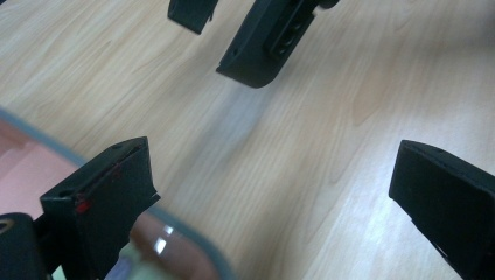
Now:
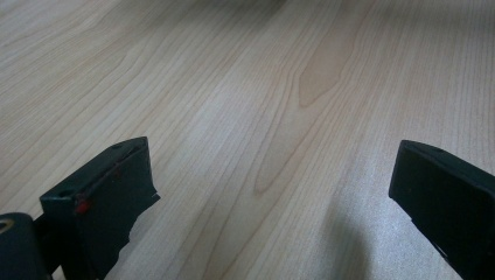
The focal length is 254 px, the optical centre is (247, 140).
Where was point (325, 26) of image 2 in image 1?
[369, 59]
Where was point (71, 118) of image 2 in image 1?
[202, 132]
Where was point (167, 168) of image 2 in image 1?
[274, 167]
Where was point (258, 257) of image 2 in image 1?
[336, 219]
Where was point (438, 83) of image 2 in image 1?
[450, 108]
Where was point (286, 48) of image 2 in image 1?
[341, 78]
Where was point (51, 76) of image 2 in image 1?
[177, 99]
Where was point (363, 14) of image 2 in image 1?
[398, 48]
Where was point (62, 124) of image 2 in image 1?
[197, 136]
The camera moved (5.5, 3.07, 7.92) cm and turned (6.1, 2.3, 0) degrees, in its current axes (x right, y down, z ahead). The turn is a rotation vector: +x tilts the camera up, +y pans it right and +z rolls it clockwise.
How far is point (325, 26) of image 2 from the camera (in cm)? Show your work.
Match in image 1: (369, 59)
Lens distortion: small
Without the rotation = (369, 59) rotated by (-6.1, -2.3, 0) degrees = (354, 89)
Parallax in y = 89 - 26 = 63 px
Pixels from centre = 89 - 140 = -51 px
Depth = (focal length * move down - pixels from centre * move ahead) / parallax = (254 * 3.07 - (-51) * 7.92) / 63 = (779.78 - (-403.92)) / 63 = 1183.7 / 63 = 18.8 cm
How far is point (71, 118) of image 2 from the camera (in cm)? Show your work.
Match in image 1: (202, 132)
Lens distortion: small
Without the rotation = (202, 132) rotated by (-6.1, -2.3, 0) degrees = (191, 159)
Parallax in x = 191 - 71 = 120 px
Pixels from centre = 191 - 247 = -56 px
Depth = (focal length * move right - pixels from centre * move ahead) / parallax = (254 * 5.5 - (-56) * 7.92) / 120 = (1397 - (-443.52)) / 120 = 1840.52 / 120 = 15.3 cm
